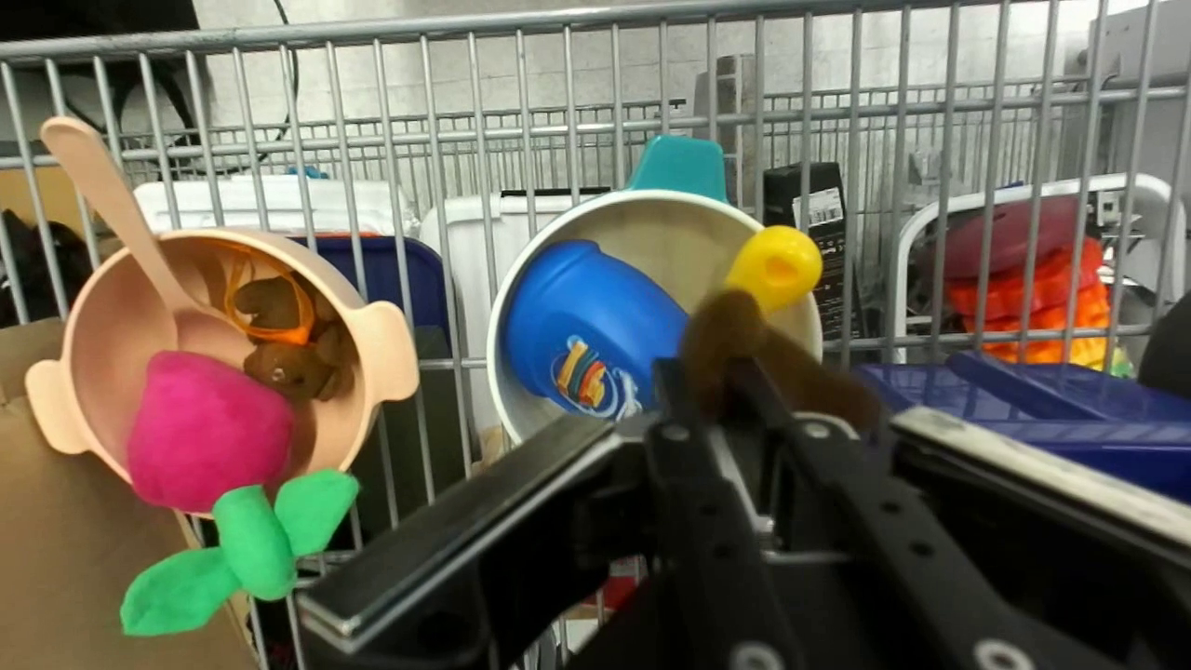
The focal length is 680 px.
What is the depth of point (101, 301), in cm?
26.6
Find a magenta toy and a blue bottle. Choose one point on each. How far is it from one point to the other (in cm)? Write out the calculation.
Magenta toy: pixel (209, 434), depth ≈ 26.3 cm
Blue bottle: pixel (585, 325), depth ≈ 24.3 cm
Offset in the image plane ≈ 15.1 cm
Depth offset = 26.3 - 24.3 = 2.0 cm
Total distance = √(offset in the image plane² + depth offset²) = √(15.1² + 2.0²) = 15.2 cm
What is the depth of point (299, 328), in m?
0.278
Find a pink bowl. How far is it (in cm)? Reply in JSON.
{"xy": [391, 359], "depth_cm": 25.8}
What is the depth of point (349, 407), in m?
0.293
